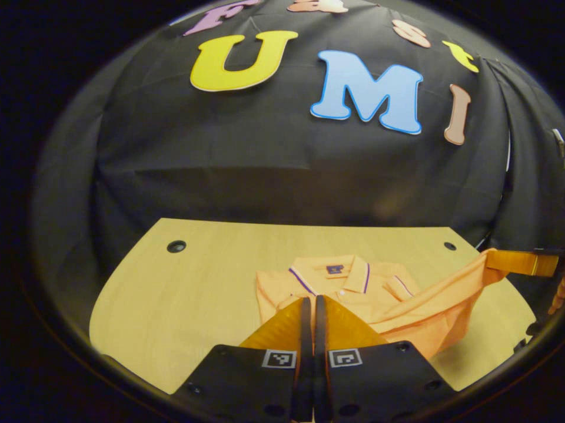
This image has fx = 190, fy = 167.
**Can you tell if the point at <239, 156> is more than 300 mm away from the camera? True or false?**
True

**How far away does the point at <167, 208> sit from the point where this was shot (mm)?**
Approx. 616 mm

**Estimate the camera's range to the point at <342, 329>. Give it in mm.**
Approx. 86 mm

**Going by depth from the camera, is the point at <435, 186> the nearer one relative to the point at <325, 268>? True or false?**
False

**At what distance from the camera does the point at <459, 158> appear (mm)?**
Approx. 442 mm

**How far off is the point at <365, 241> from whoever took this picture (mm)?**
Approx. 494 mm

